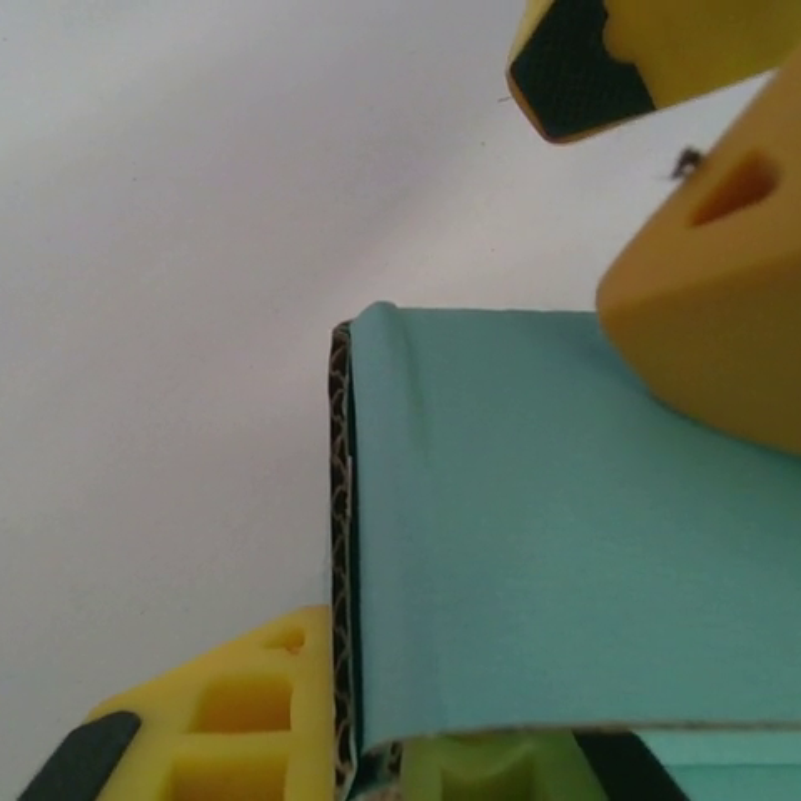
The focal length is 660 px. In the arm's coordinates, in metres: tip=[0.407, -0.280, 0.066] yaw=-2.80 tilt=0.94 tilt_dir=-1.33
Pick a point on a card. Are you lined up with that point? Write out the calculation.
Card: at (573, 551)
Spot straight below the gripper: (363, 643)
Gap right in the picture ≈ 0.017 m
Gap up in the picture ≈ 0.004 m
Picture right, in the arm's axes = (cos(yaw), sin(yaw)) = (cos(-2.80), sin(-2.80)) = (-0.942, -0.335)
Picture up, in the arm's axes = (-sin(yaw), cos(yaw)) = (0.335, -0.942)
Move = gap right × picture right + gap up × picture up = 0.017 × (-0.942, -0.335) + 0.004 × (0.335, -0.942) = (-0.015, -0.009) m
New position = tip + move = (0.407, -0.280) + (-0.015, -0.009) = (0.392, -0.289) m
Length of the move = √((-0.015)² + (-0.009)²) = 0.017 m
Lined up (within 0.02 m)? 0.017 < 0.02, so yes
